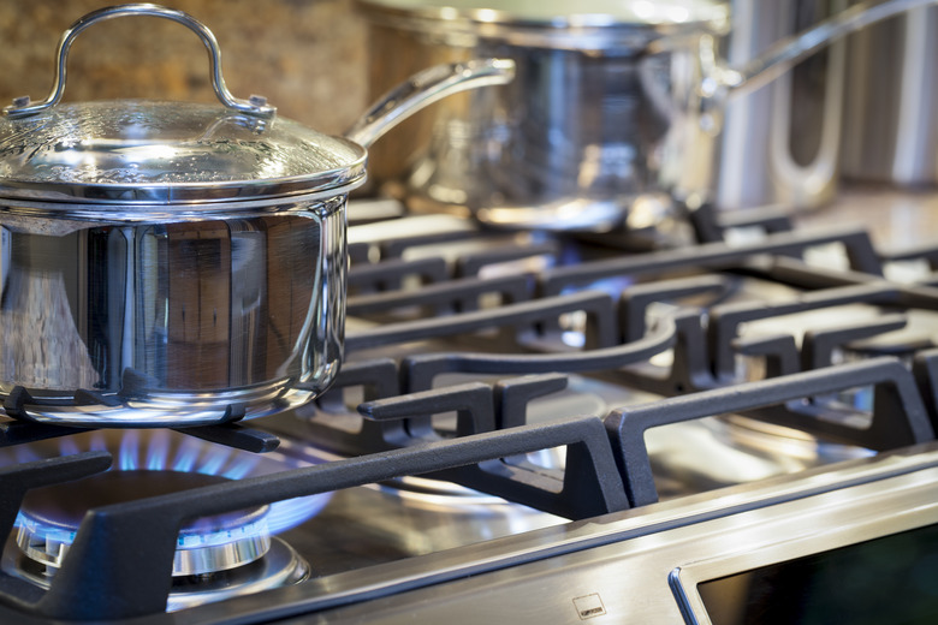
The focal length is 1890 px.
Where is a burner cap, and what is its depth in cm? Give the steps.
Pixel: (135, 484)
Endpoints: (22, 509), (267, 533)
Apparent size = √((267 − 22)² + (533 − 509)²) = 246 px
Physical size ≈ 9.1 cm
Distance = focal length × physical size ÷ apparent size = 1890 × 9.1 ÷ 246 = 69.9 cm
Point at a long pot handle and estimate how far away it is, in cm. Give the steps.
Pixel: (427, 94)
Endpoints: (345, 132), (511, 60)
Apparent size = √((511 − 345)² + (132 − 60)²) = 181 px
Physical size ≈ 7.5 cm
Distance = focal length × physical size ÷ apparent size = 1890 × 7.5 ÷ 181 = 78.3 cm
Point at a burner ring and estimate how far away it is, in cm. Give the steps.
Pixel: (197, 585)
Endpoints: (0, 566), (308, 576)
Apparent size = √((308 − 0)² + (576 − 566)²) = 308 px
Physical size ≈ 11.1 cm
Distance = focal length × physical size ÷ apparent size = 1890 × 11.1 ÷ 308 = 68.1 cm
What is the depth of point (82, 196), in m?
0.63
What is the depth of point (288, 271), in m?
0.68
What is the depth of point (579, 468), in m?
0.72
